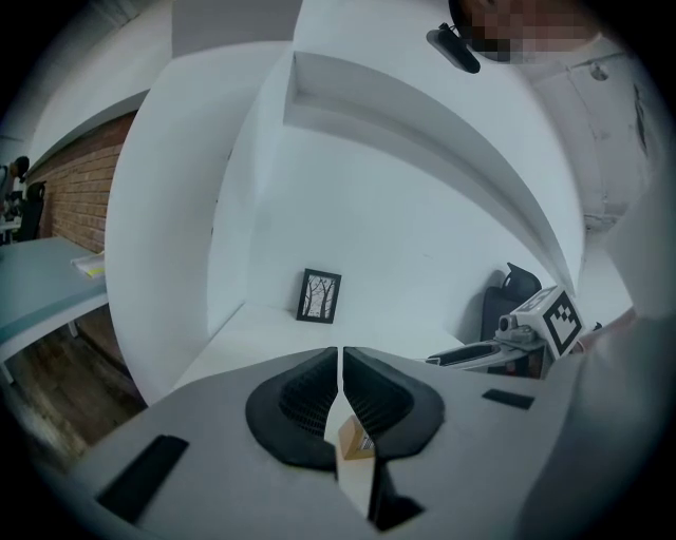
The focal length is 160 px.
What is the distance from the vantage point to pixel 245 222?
35.3 cm

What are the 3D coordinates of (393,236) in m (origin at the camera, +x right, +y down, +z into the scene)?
(0.173, -0.105, 0.487)

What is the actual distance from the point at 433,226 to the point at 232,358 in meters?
0.668

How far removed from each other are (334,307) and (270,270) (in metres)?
0.217

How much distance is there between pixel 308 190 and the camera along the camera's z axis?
0.419m

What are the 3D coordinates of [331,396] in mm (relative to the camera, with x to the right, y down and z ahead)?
(-5, 85, 90)

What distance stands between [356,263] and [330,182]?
25.0cm

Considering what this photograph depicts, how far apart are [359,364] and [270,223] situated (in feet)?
1.415

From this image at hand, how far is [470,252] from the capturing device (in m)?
0.557

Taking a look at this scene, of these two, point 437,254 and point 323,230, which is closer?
point 323,230

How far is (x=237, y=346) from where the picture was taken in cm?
26.7

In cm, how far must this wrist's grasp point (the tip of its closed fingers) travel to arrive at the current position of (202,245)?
29.4

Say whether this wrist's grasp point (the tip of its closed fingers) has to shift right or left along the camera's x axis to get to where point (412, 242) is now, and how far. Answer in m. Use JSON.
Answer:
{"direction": "right", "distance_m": 0.237}

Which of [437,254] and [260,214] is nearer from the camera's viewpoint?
[260,214]

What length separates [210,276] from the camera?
25.0cm

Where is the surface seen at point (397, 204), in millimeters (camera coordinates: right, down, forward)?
(186, -209, 468)

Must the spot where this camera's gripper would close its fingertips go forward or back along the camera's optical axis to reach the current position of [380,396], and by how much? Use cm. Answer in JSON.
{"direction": "back", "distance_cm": 4.4}

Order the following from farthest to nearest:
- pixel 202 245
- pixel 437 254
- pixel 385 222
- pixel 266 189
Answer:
1. pixel 437 254
2. pixel 385 222
3. pixel 266 189
4. pixel 202 245

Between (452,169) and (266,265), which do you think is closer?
(266,265)

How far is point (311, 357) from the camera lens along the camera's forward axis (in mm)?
92

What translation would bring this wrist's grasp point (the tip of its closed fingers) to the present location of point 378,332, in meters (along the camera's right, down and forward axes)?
(0.123, 0.156, 0.390)

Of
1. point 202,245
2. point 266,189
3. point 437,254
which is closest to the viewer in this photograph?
point 202,245

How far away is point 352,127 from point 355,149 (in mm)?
81

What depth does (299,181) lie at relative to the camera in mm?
410

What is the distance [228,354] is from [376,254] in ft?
1.491

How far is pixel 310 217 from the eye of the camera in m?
0.435

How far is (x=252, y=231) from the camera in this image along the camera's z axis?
410 mm
